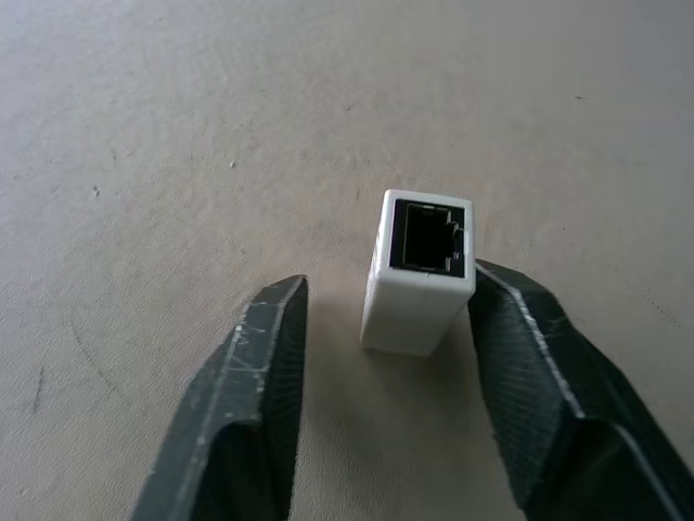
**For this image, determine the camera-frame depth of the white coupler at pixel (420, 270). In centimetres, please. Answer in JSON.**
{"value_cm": 7.5}

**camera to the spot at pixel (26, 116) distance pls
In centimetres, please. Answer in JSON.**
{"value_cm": 13.3}

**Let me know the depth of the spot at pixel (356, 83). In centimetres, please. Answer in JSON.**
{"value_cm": 14.4}

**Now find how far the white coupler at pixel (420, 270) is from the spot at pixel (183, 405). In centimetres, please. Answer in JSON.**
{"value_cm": 4.4}

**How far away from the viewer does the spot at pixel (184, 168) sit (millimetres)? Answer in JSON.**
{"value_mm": 124}

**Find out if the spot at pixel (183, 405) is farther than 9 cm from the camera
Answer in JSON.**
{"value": false}

